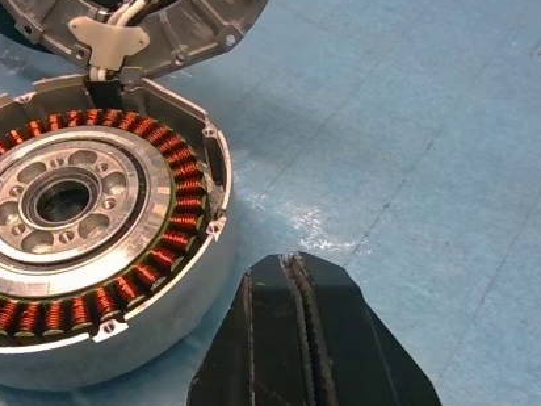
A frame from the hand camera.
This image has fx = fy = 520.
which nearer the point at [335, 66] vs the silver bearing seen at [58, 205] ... silver bearing seen at [58, 205]
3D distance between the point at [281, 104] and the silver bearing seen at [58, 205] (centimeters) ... 9.7
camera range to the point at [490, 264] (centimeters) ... 16.5
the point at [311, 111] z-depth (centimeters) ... 20.7
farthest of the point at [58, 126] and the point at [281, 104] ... point at [281, 104]
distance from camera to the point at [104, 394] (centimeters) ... 14.1
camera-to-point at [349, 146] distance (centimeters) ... 19.5
